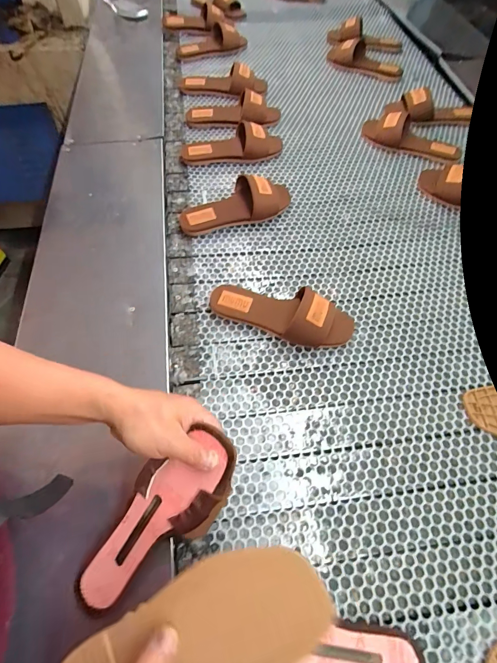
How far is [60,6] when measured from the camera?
3.891 feet

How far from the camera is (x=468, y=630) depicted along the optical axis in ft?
1.30

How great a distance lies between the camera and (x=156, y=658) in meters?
0.25

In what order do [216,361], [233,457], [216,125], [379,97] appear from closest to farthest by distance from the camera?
[233,457]
[216,361]
[216,125]
[379,97]

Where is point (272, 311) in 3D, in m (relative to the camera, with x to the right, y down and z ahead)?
(0.040, -0.034, 0.577)

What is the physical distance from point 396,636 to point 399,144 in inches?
37.51

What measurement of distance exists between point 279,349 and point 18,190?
151.9cm

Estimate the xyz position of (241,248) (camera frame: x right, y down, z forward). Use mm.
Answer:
(-14, -170, 697)

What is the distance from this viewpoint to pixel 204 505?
35.4 centimetres

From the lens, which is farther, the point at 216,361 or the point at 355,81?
the point at 355,81

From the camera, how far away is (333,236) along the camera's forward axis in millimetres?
721

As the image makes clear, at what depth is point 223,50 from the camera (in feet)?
3.71

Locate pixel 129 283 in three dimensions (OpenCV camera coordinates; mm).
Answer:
(-231, -92, 662)

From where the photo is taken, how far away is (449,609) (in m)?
0.41

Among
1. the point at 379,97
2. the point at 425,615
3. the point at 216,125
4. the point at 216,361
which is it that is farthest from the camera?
the point at 379,97

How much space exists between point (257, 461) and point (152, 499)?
6.20 inches

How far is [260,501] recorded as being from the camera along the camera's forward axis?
45.8cm

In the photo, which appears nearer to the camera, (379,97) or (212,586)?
(212,586)

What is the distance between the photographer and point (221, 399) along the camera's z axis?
528mm

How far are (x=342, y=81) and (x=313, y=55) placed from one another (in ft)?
0.53

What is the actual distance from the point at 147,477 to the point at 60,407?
0.412 ft

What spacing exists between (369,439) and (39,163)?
159.6cm

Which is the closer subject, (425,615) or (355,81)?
(425,615)
